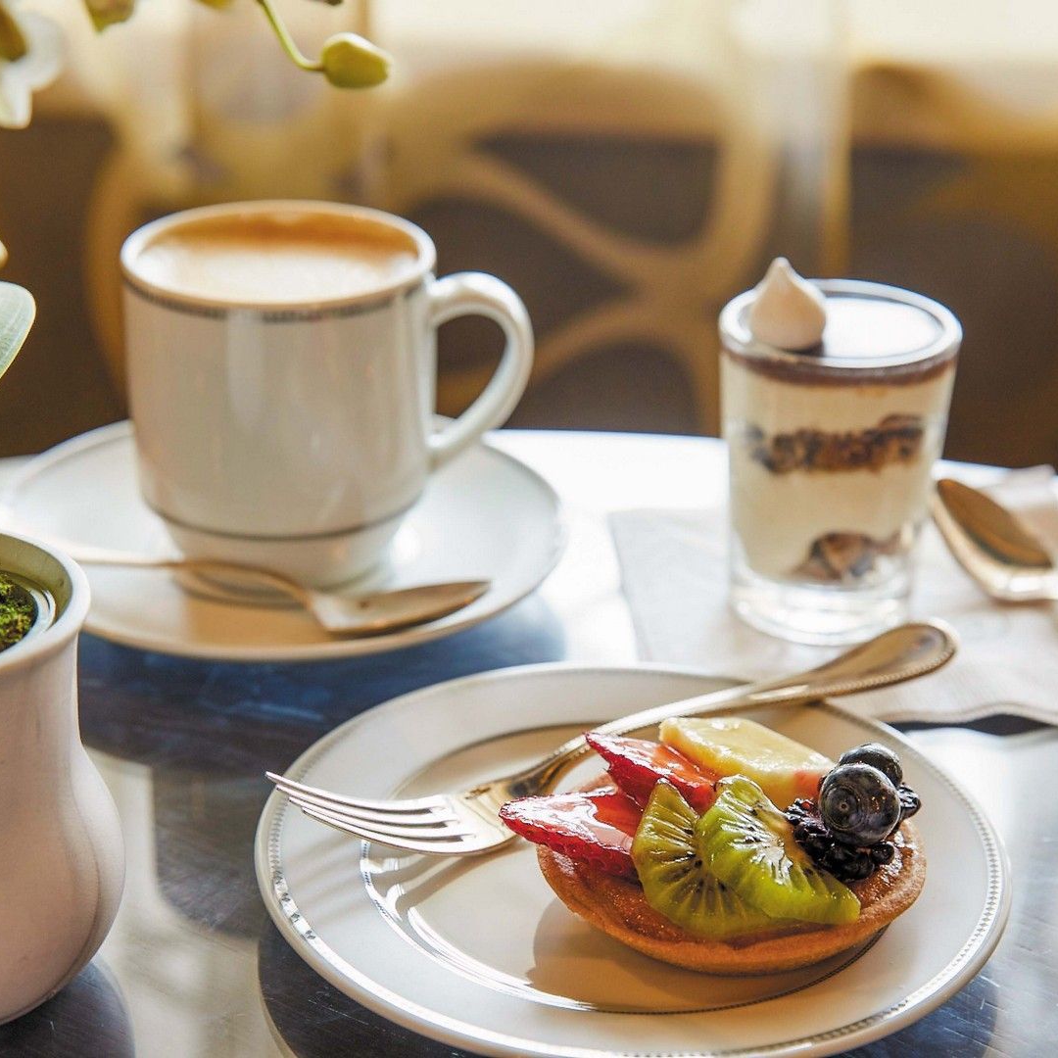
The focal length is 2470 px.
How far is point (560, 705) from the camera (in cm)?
58.7
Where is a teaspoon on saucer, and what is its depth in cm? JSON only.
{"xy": [313, 599], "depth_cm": 64.4}
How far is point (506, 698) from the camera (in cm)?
58.7
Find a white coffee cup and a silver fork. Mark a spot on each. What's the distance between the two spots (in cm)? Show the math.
White coffee cup: pixel (296, 379), depth ≈ 63.6 cm
Silver fork: pixel (484, 803), depth ≈ 55.1 cm
Gap across the image ≈ 11.1 cm
Depth gap = 63.6 - 55.1 = 8.5 cm
Distance = sqrt(gap across the image^2 + depth gap^2) = sqrt(11.1^2 + 8.5^2) = 14.0 cm
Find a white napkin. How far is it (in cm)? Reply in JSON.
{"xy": [962, 691], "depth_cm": 61.8}
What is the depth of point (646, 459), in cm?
76.1
